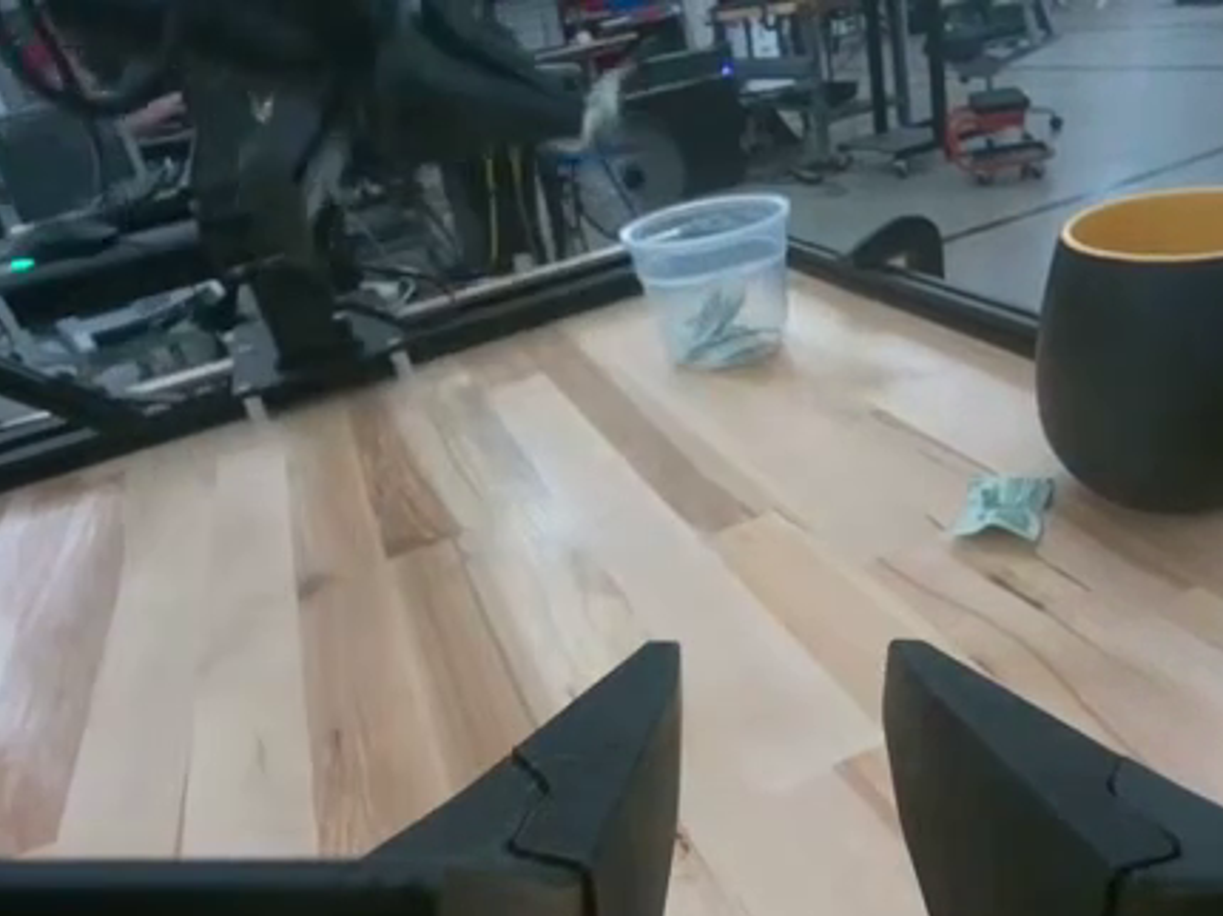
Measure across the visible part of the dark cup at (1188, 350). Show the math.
Physical span: about 12.7 cm
Endpoints: (1188, 192), (1188, 510)
Apparent span = 510 - 192 = 318 px
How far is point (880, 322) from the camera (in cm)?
60.9
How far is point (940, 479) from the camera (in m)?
0.421
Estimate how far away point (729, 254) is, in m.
0.548
